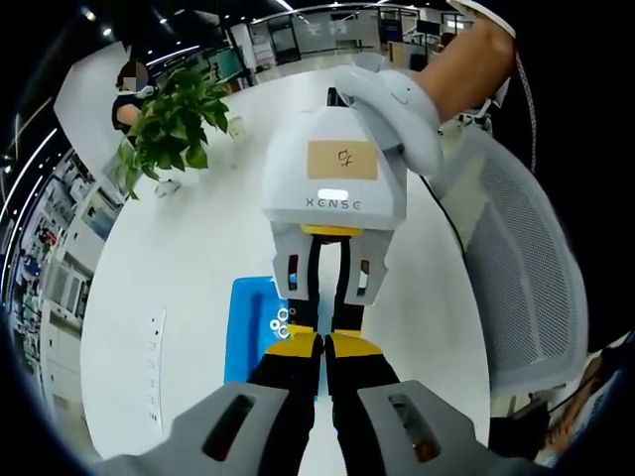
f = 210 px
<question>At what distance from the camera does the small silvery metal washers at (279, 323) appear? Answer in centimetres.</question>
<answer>roughly 28.7 cm</answer>
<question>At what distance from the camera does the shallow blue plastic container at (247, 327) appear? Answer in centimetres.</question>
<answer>roughly 28.1 cm</answer>
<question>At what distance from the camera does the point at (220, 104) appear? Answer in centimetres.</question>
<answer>roughly 39.6 cm</answer>
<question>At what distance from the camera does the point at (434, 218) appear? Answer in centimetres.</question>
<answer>roughly 34.4 cm</answer>
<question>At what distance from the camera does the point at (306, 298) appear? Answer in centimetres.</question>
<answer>roughly 14.9 cm</answer>
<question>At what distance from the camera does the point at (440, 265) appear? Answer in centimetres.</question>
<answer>roughly 29.5 cm</answer>
